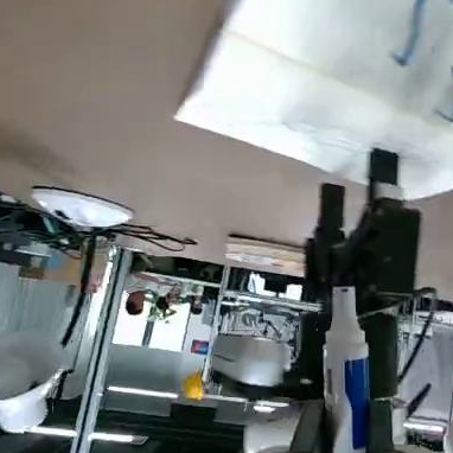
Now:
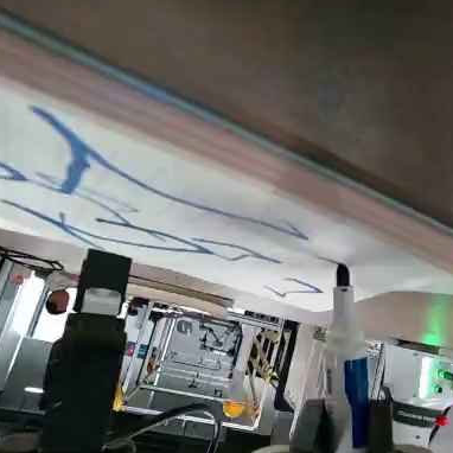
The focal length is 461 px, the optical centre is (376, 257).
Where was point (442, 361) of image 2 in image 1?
out of view
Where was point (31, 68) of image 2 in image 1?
out of view
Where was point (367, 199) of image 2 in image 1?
out of view
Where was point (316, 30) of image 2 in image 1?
out of view
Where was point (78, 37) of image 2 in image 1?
out of view
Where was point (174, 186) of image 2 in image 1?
out of view
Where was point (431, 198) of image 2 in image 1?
out of view
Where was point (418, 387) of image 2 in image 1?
out of view
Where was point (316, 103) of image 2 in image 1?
out of view
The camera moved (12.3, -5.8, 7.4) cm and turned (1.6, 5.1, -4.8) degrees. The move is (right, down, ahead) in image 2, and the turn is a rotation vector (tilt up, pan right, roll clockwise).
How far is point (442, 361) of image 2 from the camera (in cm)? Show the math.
Match in image 1: out of view, so can't triangulate
Depth ≈ 84.4 cm
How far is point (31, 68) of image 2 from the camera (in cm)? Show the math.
Match in image 1: out of view, so can't triangulate
Depth ≈ 6.2 cm
